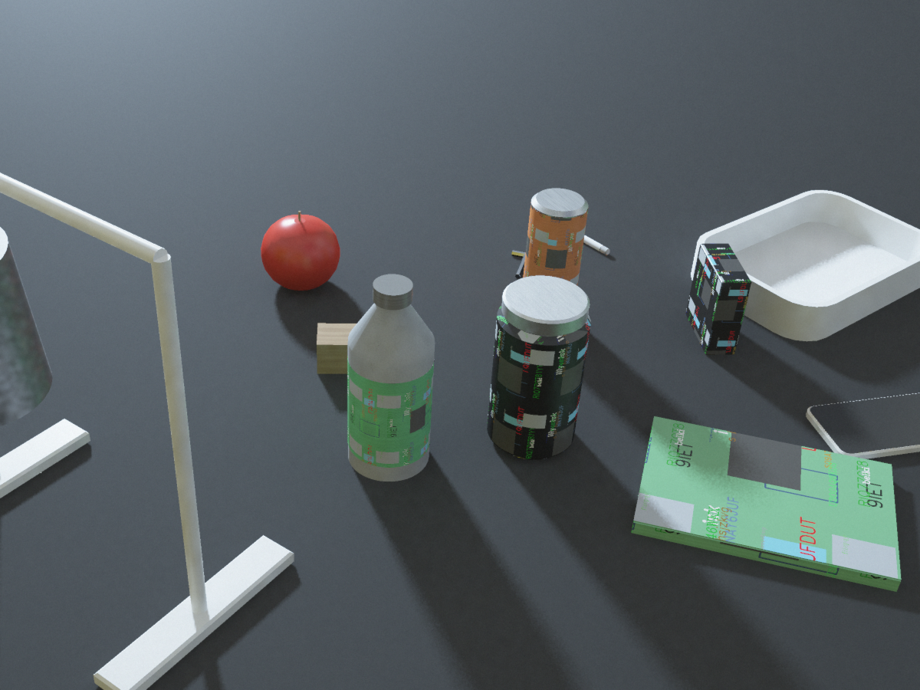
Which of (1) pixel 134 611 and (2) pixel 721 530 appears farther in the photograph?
(2) pixel 721 530

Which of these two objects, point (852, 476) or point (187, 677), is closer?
point (187, 677)

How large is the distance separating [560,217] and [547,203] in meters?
0.021

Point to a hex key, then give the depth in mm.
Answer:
[521, 263], 1193 mm

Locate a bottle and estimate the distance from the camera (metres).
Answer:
[390, 385], 0.854 metres

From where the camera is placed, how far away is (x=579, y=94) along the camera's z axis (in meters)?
1.593

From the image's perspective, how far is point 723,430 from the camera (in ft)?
3.180

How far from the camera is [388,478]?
908mm

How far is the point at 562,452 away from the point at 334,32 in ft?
3.329

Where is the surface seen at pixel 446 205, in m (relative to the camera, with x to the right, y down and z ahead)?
(-0.015, -0.160, 1.300)

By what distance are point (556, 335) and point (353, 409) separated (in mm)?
169

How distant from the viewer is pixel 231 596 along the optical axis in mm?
787

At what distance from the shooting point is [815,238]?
1.280 metres

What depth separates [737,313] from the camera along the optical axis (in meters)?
1.057

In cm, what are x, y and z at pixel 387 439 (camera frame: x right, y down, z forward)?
(-5.7, 7.4, 88.5)

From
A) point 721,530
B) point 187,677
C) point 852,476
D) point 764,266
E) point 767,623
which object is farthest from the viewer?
point 764,266

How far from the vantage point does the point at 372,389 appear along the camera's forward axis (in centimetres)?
85.9

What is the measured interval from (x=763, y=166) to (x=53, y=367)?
896 mm

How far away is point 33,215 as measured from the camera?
4.032 feet
